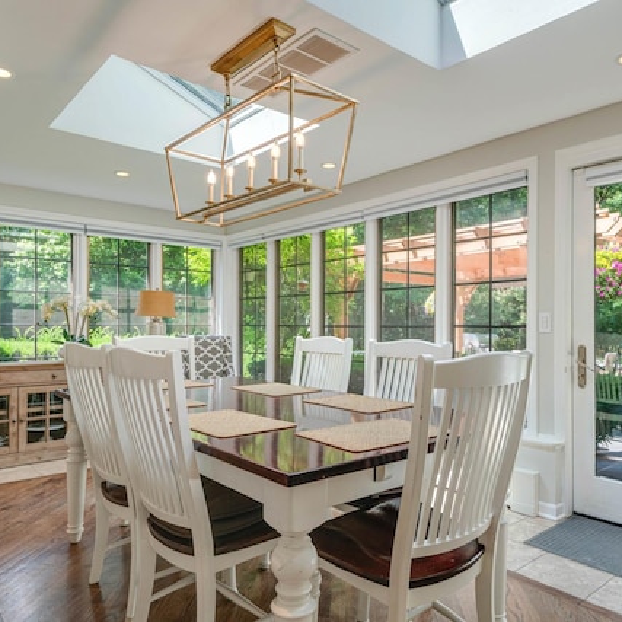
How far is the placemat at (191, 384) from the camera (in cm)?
287.1
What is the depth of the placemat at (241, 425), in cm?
183.8
